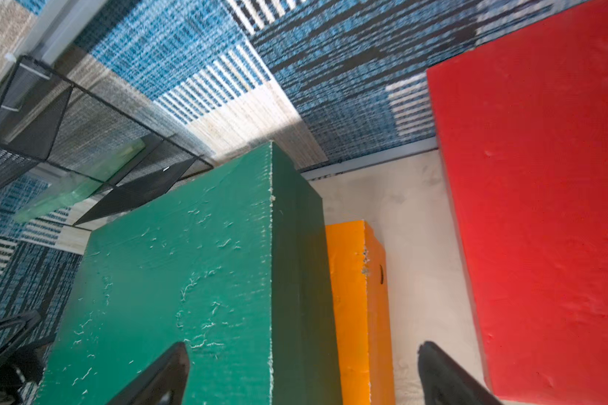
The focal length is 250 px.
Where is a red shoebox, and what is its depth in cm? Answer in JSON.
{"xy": [559, 229], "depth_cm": 20.3}
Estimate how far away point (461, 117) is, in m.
0.276
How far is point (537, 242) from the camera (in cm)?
20.7
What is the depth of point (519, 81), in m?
0.260
